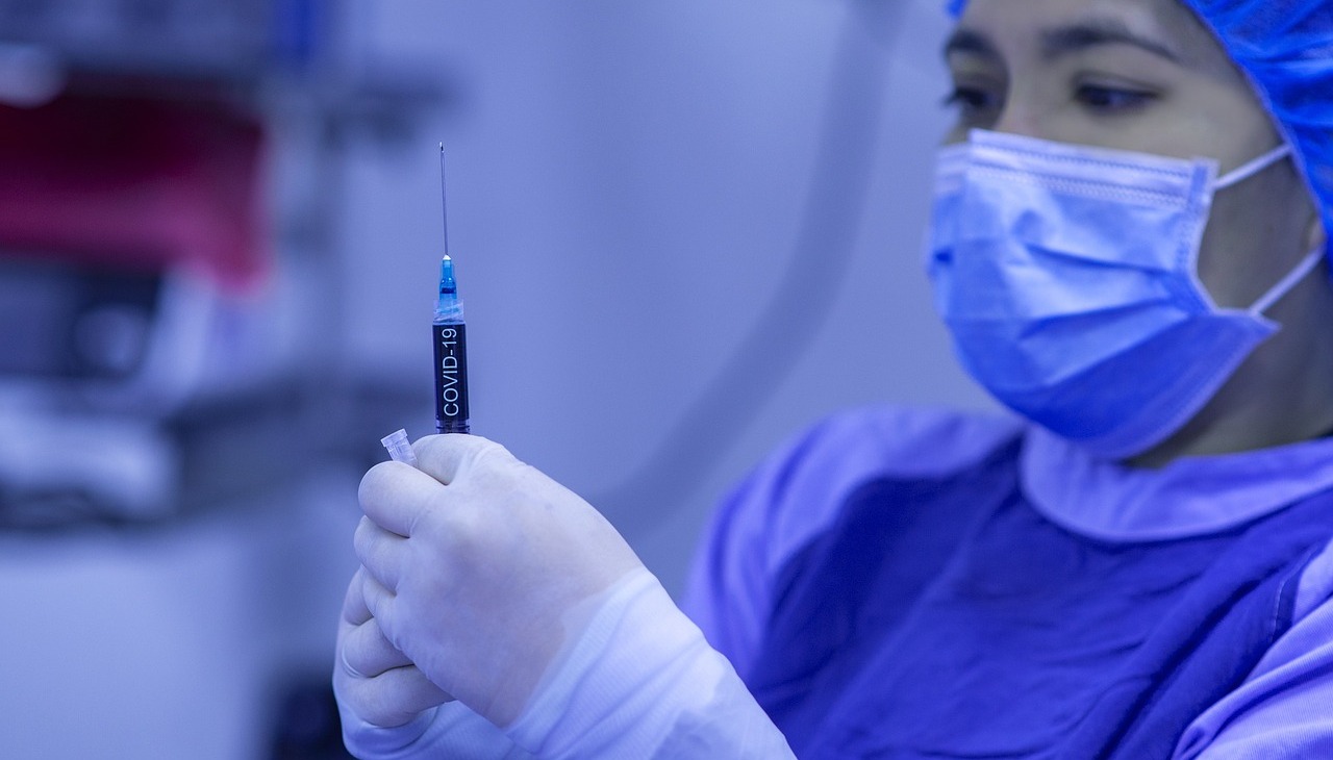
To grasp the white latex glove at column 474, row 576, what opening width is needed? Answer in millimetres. 98
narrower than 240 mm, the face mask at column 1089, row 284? Yes
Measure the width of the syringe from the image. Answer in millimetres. 10
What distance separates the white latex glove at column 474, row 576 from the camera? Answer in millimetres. 654
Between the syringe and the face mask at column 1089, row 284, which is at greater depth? face mask
